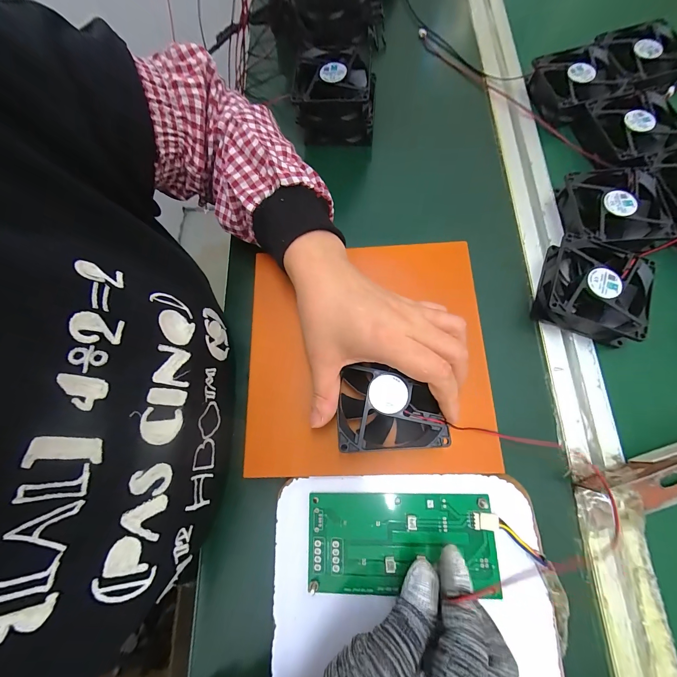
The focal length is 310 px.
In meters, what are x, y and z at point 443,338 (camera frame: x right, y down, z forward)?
(0.074, 0.000, 0.214)

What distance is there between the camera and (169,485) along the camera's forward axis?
0.194m

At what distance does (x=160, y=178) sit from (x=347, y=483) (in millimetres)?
293

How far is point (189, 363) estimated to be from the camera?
21.8 cm

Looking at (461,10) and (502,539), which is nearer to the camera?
(502,539)

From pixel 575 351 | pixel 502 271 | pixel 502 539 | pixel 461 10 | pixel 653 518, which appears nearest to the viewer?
pixel 502 539

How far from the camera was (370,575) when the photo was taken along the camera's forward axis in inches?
8.72

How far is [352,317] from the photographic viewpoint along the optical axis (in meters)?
0.207

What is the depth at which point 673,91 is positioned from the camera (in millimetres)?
340

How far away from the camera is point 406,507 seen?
0.233m

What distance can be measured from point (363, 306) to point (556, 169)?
33.4cm

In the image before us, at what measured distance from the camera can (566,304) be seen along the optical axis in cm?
25.8

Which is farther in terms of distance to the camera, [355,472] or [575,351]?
[575,351]

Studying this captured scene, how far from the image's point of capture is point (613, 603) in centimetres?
22.0

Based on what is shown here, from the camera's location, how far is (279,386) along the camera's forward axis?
0.907ft

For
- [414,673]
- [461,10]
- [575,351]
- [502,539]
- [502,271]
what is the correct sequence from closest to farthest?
[414,673] → [502,539] → [575,351] → [502,271] → [461,10]

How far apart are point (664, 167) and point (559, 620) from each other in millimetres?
406

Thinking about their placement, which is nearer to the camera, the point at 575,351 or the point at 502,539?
the point at 502,539

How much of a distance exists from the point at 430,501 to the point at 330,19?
49.0 centimetres

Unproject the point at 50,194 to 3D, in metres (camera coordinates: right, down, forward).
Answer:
(-0.167, -0.084, 0.178)

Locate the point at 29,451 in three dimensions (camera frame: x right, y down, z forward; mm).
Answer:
(-153, 56, 152)

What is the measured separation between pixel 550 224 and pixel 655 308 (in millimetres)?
128

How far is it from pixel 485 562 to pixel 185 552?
0.206 m
